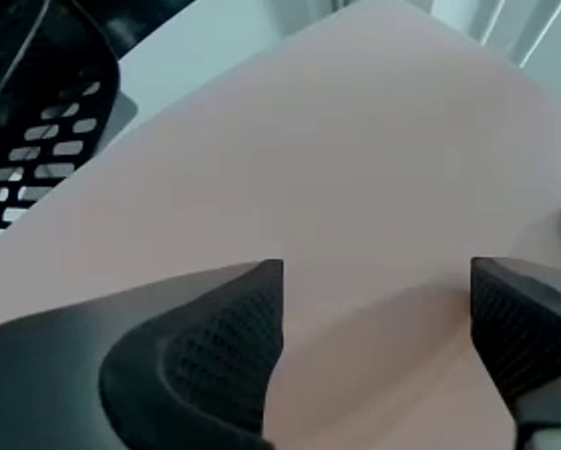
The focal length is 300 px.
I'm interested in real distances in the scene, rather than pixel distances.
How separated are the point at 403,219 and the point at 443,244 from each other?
0.056 feet

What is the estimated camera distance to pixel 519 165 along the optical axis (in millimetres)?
94

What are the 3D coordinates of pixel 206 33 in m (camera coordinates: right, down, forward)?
(-0.237, -0.501, 0.748)

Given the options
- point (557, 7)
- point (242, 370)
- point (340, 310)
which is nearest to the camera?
point (242, 370)

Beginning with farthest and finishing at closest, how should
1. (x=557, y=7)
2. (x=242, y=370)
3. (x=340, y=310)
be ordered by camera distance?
(x=557, y=7), (x=340, y=310), (x=242, y=370)

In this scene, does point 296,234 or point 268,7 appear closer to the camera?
point 296,234

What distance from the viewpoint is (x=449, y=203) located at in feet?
0.332

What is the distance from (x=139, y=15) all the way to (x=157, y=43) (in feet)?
1.791

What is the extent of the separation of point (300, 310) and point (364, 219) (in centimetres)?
3.8

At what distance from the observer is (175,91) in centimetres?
84.6

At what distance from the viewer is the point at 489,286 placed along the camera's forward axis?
78 mm

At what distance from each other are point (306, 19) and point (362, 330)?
113.9cm

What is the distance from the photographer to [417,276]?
0.337 ft

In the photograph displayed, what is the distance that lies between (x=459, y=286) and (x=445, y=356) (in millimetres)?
25

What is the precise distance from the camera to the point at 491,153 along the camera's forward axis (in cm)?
9.7

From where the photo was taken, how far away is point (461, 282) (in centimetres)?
9.8

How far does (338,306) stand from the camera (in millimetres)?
108

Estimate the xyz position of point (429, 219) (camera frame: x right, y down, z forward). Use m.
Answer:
(0.052, 0.001, 0.103)

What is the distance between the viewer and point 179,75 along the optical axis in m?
0.810

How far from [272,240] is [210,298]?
0.042m

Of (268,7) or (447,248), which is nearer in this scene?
(447,248)

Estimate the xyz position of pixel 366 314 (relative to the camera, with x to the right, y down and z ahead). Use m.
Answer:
(0.028, 0.032, 0.106)

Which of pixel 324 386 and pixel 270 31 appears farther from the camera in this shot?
pixel 270 31
